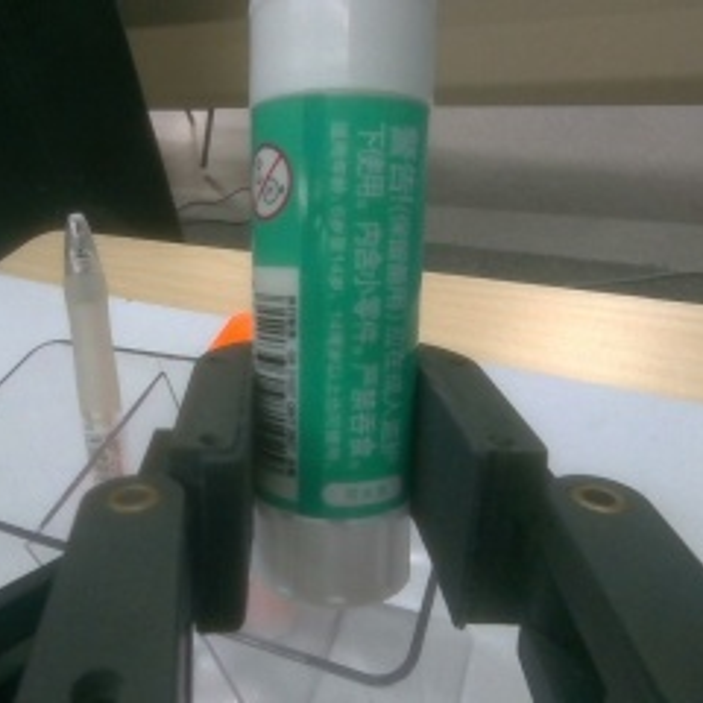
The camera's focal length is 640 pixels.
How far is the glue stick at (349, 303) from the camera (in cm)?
7.8
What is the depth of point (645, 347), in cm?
31.3
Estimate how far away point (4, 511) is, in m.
0.18
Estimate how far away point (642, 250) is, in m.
1.49
